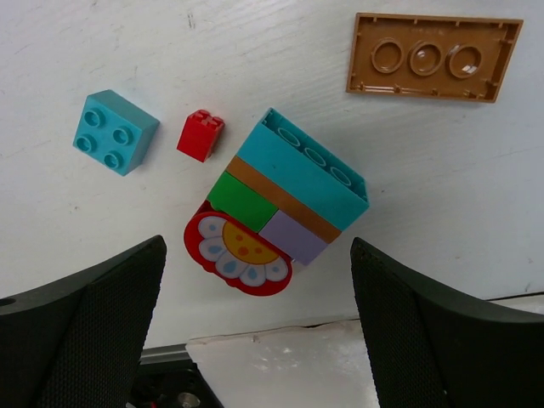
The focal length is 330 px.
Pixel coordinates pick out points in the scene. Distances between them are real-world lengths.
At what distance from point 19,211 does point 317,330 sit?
0.741 ft

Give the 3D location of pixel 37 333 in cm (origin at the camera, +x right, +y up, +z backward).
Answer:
(-4.9, -2.6, -6.9)

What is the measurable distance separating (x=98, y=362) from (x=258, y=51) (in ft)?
0.467

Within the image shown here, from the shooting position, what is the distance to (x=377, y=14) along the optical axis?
136 millimetres

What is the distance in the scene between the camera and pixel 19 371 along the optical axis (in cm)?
6.5

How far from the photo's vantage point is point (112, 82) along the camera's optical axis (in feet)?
0.580

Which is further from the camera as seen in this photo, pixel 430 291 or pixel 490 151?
pixel 490 151

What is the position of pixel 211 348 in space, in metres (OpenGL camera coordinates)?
(-0.048, -0.110, -0.261)

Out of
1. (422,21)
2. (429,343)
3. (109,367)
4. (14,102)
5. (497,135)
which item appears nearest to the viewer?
(429,343)

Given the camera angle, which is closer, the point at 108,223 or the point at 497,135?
the point at 497,135

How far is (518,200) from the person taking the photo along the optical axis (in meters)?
0.173

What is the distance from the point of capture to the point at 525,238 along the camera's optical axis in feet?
0.597

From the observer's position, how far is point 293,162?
15.0cm

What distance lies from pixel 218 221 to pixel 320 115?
7.5cm

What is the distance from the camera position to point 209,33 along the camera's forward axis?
158mm

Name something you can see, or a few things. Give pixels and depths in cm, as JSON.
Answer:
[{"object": "tan plate", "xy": [433, 57], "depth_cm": 14.2}, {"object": "small red brick", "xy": [201, 135], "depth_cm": 16.8}, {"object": "white table", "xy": [476, 170], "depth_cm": 16.9}, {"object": "teal brick", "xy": [115, 132], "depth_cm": 16.7}]

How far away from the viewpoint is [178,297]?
245 mm

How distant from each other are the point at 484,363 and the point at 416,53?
0.129m
